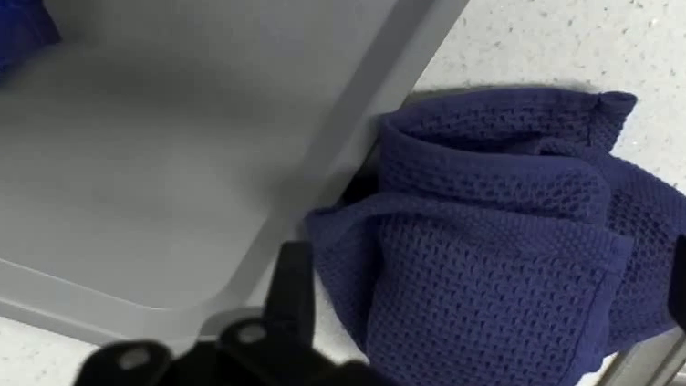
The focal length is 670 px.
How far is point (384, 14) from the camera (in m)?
0.268
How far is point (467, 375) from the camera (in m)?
0.282
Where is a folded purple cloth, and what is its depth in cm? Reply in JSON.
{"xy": [499, 268], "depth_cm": 26.9}
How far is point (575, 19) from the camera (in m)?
0.278
